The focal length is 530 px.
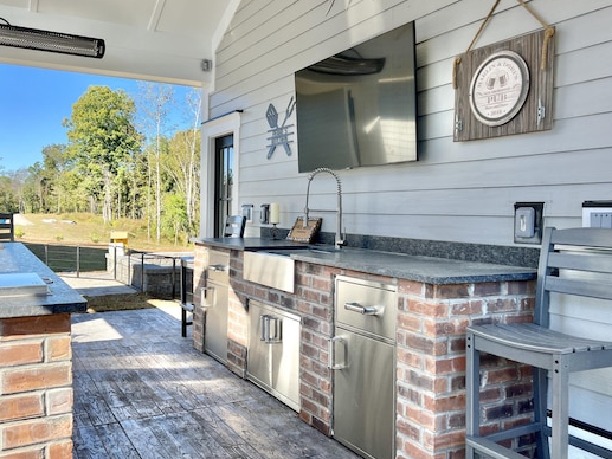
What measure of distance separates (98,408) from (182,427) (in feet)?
1.96

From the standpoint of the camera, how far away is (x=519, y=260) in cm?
247

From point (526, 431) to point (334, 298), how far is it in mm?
1005

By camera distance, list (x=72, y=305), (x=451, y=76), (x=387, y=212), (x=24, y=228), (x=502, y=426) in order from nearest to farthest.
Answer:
(x=72, y=305) → (x=502, y=426) → (x=451, y=76) → (x=387, y=212) → (x=24, y=228)

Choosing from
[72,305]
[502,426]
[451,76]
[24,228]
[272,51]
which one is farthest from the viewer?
[24,228]

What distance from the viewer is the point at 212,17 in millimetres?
5651

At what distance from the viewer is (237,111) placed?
5.21 metres

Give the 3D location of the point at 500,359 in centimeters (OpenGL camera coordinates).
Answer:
(80, -54, -225)

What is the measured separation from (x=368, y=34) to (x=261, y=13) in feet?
6.07

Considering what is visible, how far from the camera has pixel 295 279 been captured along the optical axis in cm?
300

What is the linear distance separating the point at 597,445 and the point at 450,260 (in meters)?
1.00

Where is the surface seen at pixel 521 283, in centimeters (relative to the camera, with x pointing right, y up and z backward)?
(92, -23, -233)

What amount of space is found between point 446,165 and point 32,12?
4.37 meters

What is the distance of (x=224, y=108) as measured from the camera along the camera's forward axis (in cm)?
564

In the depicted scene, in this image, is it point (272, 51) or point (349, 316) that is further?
point (272, 51)

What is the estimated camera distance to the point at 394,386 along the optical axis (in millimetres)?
2301

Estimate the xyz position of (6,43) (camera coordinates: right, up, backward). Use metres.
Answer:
(-2.40, 1.49, -4.10)

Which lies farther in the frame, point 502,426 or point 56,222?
point 56,222

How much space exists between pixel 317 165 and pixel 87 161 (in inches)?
384

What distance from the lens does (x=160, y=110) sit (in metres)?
12.5

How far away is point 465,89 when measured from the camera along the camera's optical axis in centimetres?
269

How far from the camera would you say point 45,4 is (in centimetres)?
494

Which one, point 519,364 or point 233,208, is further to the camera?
point 233,208
